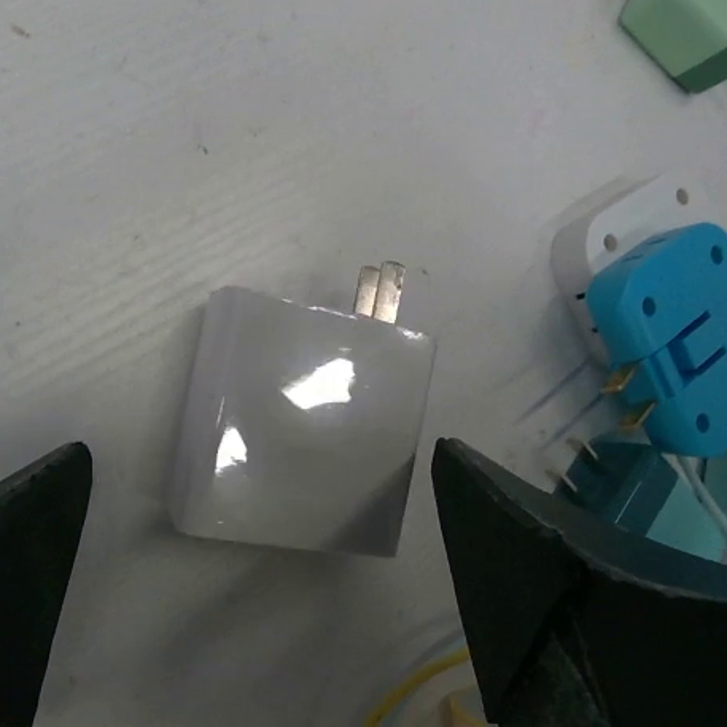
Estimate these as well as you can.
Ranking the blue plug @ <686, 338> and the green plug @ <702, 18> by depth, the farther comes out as the green plug.
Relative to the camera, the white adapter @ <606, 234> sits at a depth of 19.9 centimetres.
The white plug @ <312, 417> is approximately 5.8 centimetres in width.
